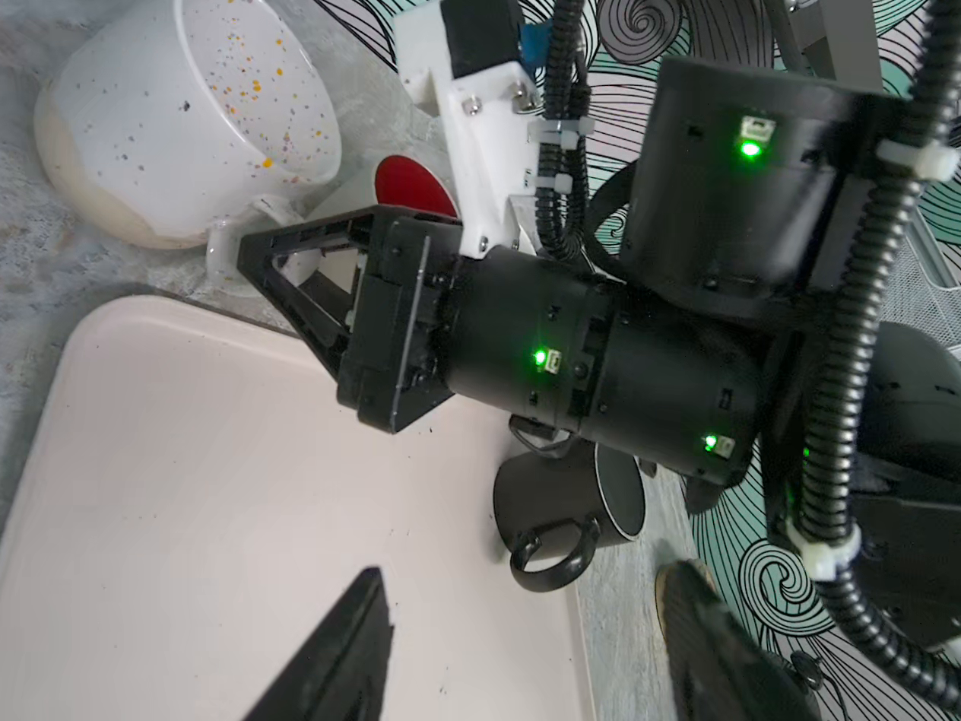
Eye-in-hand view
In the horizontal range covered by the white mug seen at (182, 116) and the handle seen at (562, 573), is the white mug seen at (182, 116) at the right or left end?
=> left
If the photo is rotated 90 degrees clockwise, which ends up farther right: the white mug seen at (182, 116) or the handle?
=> the white mug
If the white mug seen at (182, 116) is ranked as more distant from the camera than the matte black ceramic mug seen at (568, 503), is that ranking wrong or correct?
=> wrong
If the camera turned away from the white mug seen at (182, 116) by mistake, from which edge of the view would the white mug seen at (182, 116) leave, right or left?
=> left
